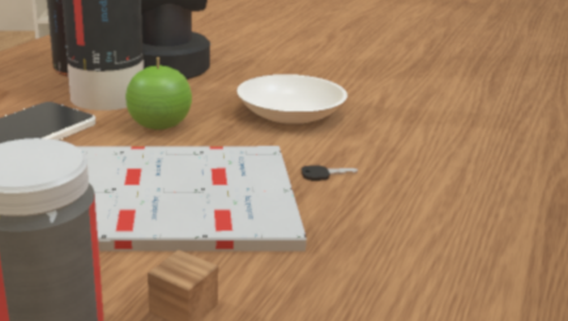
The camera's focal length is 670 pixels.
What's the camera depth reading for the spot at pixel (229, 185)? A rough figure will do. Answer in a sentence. The camera sees the spot at pixel (229, 185) at a depth of 50 cm.
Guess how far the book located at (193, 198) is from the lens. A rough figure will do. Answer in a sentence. The camera is separated from the book located at (193, 198) by 48 cm.
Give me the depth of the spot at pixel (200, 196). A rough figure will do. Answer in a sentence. The camera is separated from the spot at pixel (200, 196) by 48 cm.
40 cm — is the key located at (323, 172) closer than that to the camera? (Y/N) N
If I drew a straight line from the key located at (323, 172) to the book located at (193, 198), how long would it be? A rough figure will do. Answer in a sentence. The Euclidean distance from the key located at (323, 172) to the book located at (193, 198) measures 12 cm.
